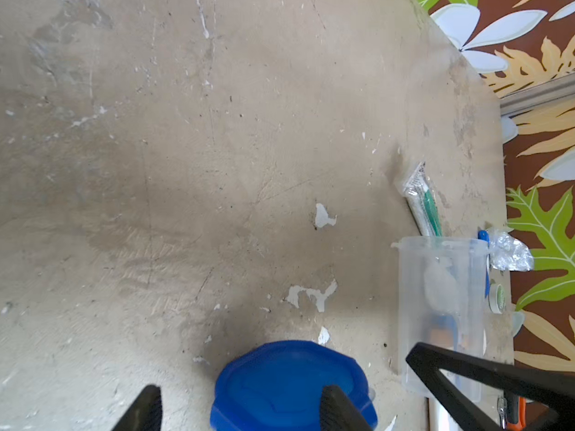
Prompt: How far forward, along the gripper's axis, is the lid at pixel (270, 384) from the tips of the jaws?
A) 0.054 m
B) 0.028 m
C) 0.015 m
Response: A) 0.054 m

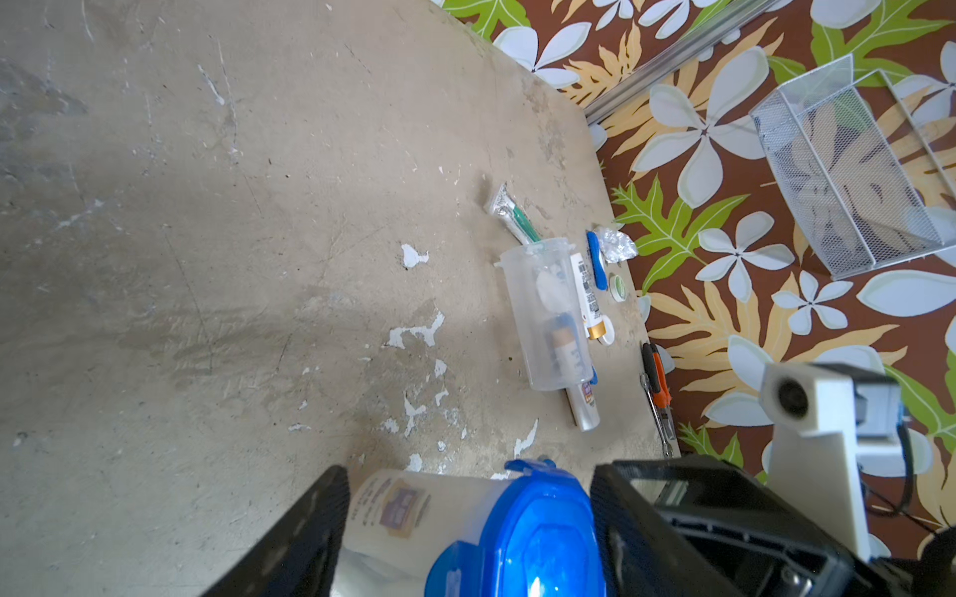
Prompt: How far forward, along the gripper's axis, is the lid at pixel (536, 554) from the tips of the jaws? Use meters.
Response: 0.011 m

